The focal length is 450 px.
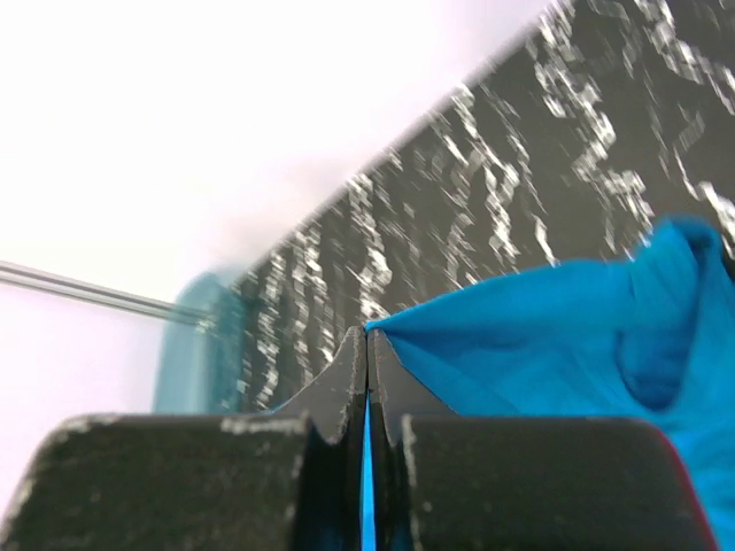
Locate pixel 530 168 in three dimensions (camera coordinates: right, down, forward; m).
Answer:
(0.181, -0.129, 0.513)

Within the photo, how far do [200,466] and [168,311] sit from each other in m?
1.07

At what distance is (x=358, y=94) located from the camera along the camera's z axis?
2.037 feet

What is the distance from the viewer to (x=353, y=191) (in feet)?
2.49

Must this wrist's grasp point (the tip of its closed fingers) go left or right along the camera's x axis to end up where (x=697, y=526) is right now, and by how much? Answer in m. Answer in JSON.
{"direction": "right", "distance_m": 0.024}

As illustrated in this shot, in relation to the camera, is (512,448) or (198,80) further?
(198,80)

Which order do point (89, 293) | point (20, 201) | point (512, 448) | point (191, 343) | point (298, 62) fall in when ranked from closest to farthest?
point (512, 448) → point (298, 62) → point (20, 201) → point (89, 293) → point (191, 343)

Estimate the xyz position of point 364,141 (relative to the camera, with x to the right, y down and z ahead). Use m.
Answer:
(-0.012, -0.214, 0.694)

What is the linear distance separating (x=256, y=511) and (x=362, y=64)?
0.63 m

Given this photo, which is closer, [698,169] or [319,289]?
[698,169]

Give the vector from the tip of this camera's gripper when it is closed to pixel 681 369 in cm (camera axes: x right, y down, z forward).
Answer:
(23.4, 4.7, 18.4)

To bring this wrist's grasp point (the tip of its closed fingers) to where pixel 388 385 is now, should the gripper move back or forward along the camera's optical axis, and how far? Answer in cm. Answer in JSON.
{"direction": "back", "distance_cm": 5.4}

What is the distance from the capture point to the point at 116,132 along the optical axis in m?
0.61

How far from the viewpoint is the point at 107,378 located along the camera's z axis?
870mm

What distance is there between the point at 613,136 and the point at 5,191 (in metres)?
0.82

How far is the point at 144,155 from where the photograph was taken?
652 millimetres

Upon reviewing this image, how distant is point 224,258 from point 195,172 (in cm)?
23.9

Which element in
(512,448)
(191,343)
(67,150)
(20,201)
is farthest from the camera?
(191,343)

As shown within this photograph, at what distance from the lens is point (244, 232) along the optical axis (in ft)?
2.75

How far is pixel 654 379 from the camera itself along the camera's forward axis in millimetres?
345

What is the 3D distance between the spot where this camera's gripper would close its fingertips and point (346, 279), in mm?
554

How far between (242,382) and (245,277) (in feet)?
0.77

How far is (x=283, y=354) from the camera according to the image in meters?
0.77

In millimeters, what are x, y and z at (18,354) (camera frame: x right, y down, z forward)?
(-621, 130, 782)

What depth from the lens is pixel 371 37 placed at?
552 millimetres

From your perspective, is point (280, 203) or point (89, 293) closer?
point (280, 203)

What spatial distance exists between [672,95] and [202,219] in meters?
0.69
